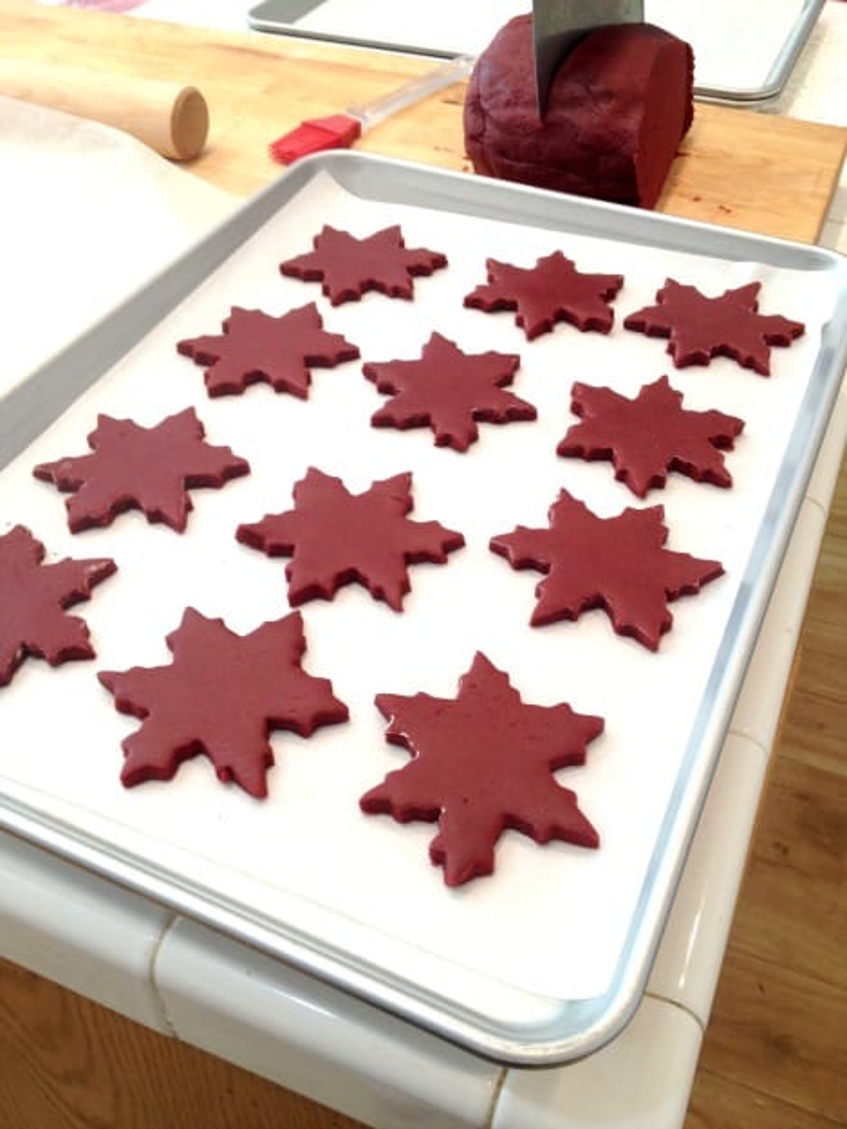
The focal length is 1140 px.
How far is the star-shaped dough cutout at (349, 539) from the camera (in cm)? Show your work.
Edge pixels: (235, 537), (463, 538)
Actual size ≈ 14.0 cm
Size in the image = √((463 - 235)² + (538 - 537)²) = 228 px
Depth = focal length × actual size / size in the image = 1140 × 14.0 / 228 = 70.0 cm
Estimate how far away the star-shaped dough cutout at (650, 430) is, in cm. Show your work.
Edge pixels: (564, 435), (740, 435)
Actual size ≈ 12.1 cm
Size in the image = 740 - 564 = 176 px
Depth = focal length × actual size / size in the image = 1140 × 12.1 / 176 = 78.4 cm
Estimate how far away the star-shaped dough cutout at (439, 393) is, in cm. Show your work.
Edge pixels: (362, 369), (536, 417)
Actual size ≈ 12.9 cm
Size in the image = √((536 - 362)² + (417 - 369)²) = 180 px
Depth = focal length × actual size / size in the image = 1140 × 12.9 / 180 = 81.7 cm
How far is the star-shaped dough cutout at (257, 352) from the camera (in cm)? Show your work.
Edge pixels: (180, 354), (355, 346)
Actual size ≈ 13.2 cm
Size in the image = √((355 - 180)² + (354 - 346)²) = 175 px
Depth = focal length × actual size / size in the image = 1140 × 13.2 / 175 = 86.0 cm
